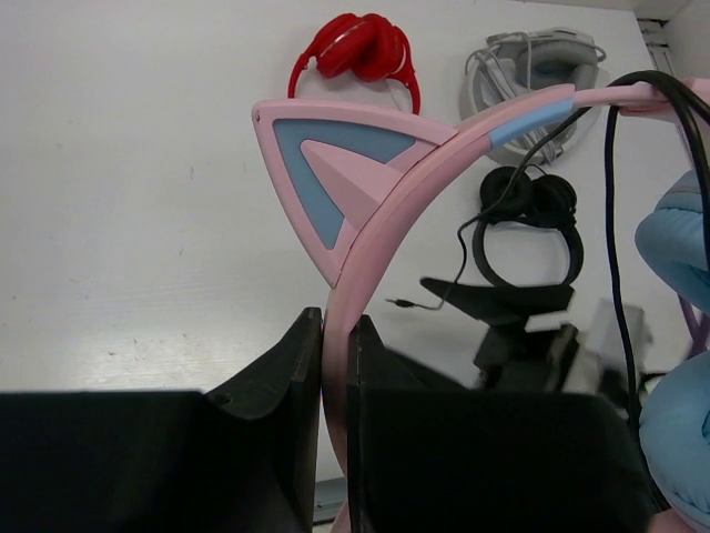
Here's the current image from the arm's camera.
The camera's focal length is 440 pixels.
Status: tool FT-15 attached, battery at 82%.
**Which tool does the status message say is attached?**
The attached tool is FT-15.

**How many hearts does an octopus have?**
An octopus has three hearts.

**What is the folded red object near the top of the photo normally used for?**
It is normally worn over the ears to listen to music or other audio.

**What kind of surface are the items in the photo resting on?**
They are resting on a smooth, white, slightly shiny flat surface.

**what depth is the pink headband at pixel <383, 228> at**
Its depth is about 11.4 cm.

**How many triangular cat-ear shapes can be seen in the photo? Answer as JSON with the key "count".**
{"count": 1}

